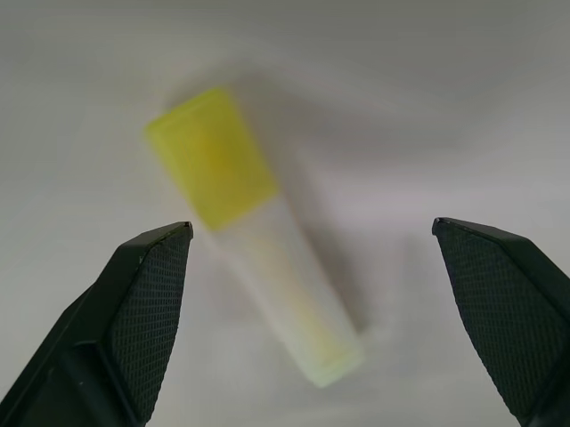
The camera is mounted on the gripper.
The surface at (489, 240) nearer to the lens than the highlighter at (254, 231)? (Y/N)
Y.
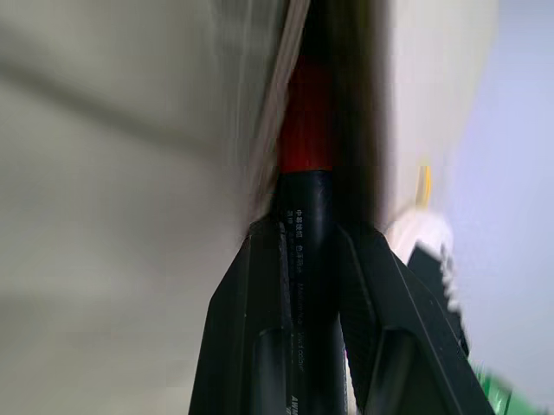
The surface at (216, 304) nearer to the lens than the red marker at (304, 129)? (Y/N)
Y.
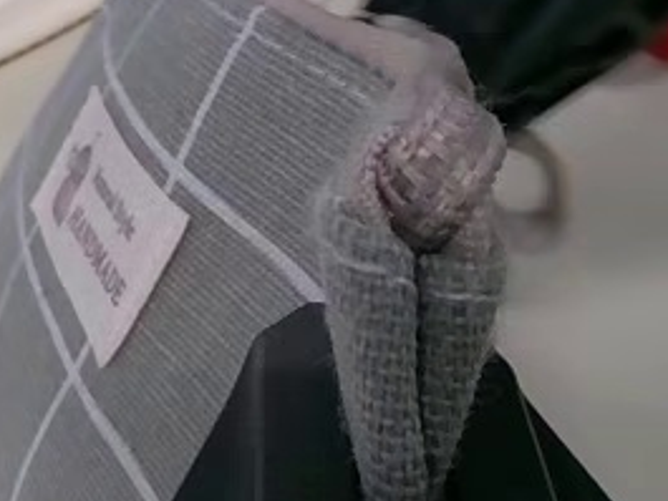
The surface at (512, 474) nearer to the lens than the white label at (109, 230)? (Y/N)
Y.
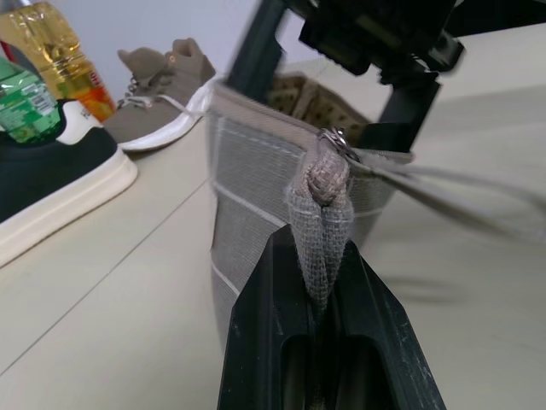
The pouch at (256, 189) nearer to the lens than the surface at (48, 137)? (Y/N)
Y.
